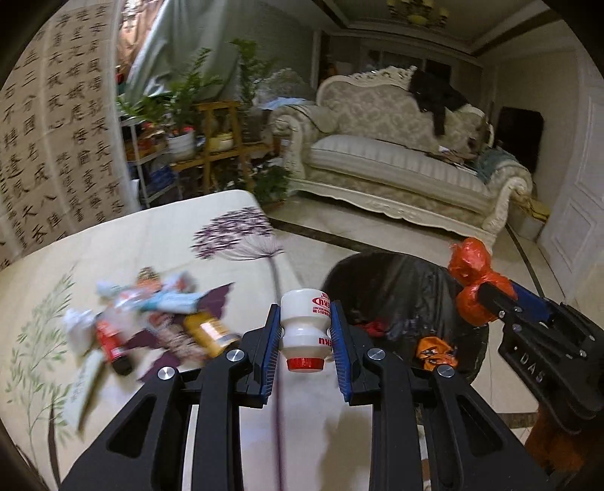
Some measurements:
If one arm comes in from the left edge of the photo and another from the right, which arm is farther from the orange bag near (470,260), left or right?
Left.
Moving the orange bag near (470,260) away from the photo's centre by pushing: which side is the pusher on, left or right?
Left.
